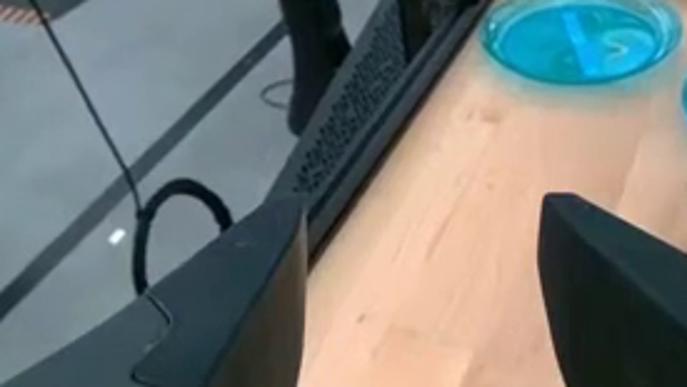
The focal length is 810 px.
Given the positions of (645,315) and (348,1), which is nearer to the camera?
(645,315)

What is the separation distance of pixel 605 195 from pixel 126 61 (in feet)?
7.643

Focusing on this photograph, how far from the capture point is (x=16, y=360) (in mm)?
1691

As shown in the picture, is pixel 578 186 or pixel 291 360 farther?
pixel 578 186

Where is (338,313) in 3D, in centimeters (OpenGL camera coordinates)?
(-0.3, -6.7, -47.0)

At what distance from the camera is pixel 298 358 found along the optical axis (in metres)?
0.103

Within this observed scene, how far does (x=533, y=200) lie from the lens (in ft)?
1.689

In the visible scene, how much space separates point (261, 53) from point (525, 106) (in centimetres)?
198.7

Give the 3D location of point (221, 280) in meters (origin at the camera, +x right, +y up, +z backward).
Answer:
(-0.012, -0.008, -0.081)

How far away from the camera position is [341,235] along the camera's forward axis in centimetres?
51.9

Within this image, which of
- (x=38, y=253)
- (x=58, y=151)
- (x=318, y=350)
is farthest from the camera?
(x=58, y=151)

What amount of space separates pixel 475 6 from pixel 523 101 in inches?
5.39

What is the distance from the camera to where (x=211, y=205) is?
1.636m

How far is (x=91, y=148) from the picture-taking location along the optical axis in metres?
2.260

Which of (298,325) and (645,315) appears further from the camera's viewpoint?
(298,325)

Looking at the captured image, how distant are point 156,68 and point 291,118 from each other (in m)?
0.634

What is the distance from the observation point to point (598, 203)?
503 mm

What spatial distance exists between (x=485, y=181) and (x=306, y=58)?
149.1 centimetres

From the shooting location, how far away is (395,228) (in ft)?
1.689

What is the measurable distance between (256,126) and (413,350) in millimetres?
1796

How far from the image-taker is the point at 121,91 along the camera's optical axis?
246.7 centimetres

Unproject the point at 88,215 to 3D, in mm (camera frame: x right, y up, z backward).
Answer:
(-628, -52, -2019)

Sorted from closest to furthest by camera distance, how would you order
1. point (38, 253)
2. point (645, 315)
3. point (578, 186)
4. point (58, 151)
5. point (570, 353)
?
point (645, 315) < point (570, 353) < point (578, 186) < point (38, 253) < point (58, 151)
